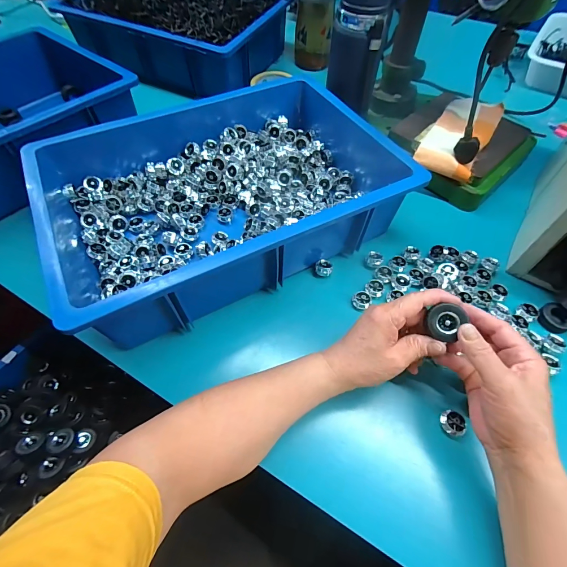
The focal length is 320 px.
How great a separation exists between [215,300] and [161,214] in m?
0.176

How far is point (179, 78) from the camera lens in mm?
711

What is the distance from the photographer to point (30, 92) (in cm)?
107.6

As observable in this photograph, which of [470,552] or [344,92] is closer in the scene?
[470,552]

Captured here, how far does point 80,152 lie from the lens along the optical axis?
46.6 centimetres

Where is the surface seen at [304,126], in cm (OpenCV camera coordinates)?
(3.8, -29.4, 58.9)

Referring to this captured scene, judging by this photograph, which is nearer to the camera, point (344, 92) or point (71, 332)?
point (71, 332)

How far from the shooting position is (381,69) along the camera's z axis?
0.605 metres

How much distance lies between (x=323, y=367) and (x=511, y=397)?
6.09 inches

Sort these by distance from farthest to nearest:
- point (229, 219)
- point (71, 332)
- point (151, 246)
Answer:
1. point (229, 219)
2. point (151, 246)
3. point (71, 332)

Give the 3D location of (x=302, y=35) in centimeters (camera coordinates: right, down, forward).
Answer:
(4.6, -58.1, 74.1)

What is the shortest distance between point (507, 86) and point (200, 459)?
0.975m

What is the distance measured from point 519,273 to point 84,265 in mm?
596

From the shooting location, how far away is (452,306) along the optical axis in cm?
30.4

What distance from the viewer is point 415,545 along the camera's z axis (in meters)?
0.296

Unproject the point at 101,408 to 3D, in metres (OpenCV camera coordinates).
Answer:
(-0.297, 0.204, 0.515)

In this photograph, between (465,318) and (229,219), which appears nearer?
(465,318)

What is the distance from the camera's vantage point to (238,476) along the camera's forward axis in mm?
300

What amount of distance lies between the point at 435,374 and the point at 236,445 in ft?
0.791

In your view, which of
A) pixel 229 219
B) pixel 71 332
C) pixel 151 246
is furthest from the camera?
pixel 229 219

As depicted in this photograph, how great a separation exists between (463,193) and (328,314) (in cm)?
30.0

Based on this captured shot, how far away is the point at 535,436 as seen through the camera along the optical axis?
0.807 ft

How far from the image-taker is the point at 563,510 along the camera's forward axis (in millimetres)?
235
